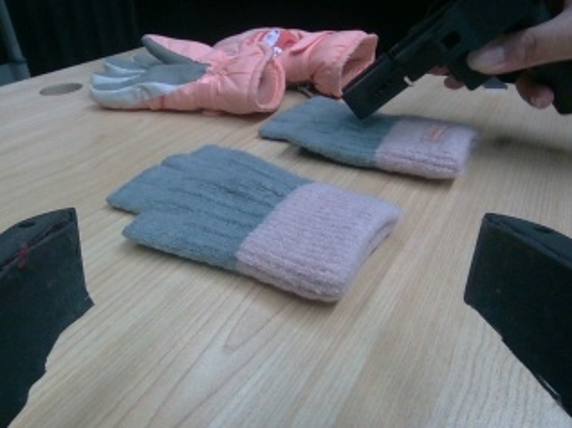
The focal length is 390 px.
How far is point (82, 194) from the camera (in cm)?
26.0
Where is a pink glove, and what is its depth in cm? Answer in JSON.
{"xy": [323, 56], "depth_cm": 37.0}
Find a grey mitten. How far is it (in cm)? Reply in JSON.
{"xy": [414, 145], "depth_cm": 26.5}
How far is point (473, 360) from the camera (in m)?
0.147
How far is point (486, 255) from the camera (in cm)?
8.5
